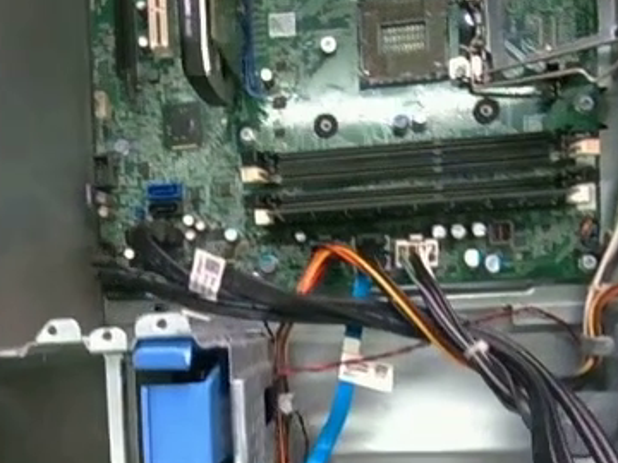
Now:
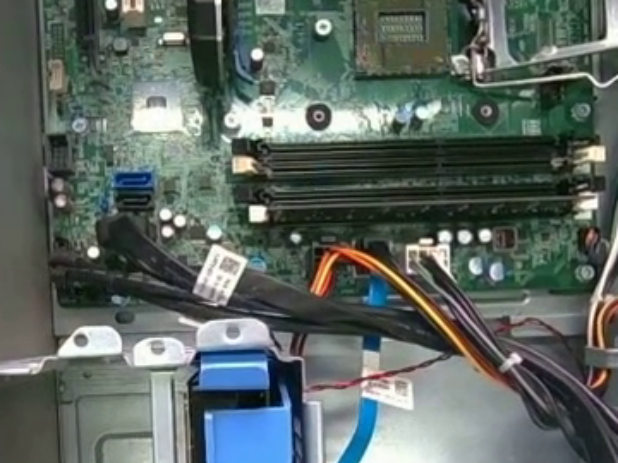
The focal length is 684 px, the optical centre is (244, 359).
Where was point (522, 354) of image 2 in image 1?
[490, 341]
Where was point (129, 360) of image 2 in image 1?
[88, 346]
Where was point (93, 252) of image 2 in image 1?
[129, 254]
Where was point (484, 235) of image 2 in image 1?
[478, 229]
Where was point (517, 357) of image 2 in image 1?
[483, 344]
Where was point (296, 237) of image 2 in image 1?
[300, 236]
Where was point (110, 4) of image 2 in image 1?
[142, 41]
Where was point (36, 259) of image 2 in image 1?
[81, 261]
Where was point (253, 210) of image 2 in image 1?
[258, 214]
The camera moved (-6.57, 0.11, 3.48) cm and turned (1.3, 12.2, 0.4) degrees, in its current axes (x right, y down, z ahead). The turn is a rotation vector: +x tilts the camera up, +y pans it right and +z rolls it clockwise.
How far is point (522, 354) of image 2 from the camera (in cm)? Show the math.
Match in image 1: (490, 341)
Lens distortion: small
Corrected for the turn = (490, 341) rotated by (-1.3, -12.2, -0.4) degrees = (335, 356)
Shift in x = 335 - 522 = -187 px
Pixels from centre = 335 - 244 = 91 px
Depth = (focal length · move right - pixels from centre · move ahead) / shift = (684 · (-6.57) - 91 · 3.48) / (-187) = (-4493.88 - 316.68) / (-187) = -4810.56 / (-187) = 25.7 cm
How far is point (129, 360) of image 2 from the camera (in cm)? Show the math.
Match in image 1: (88, 346)
Lens distortion: small
Corrected for the turn = (88, 346) rotated by (-1.3, -12.2, -0.4) degrees = (-76, 363)
Shift in x = -76 - 129 = -205 px
Pixels from centre = -76 - 244 = -320 px
Depth = (focal length · move right - pixels from centre · move ahead) / shift = (684 · (-6.57) - (-320) · 3.48) / (-205) = (-4493.88 - (-1113.6)) / (-205) = -3380.28 / (-205) = 16.5 cm
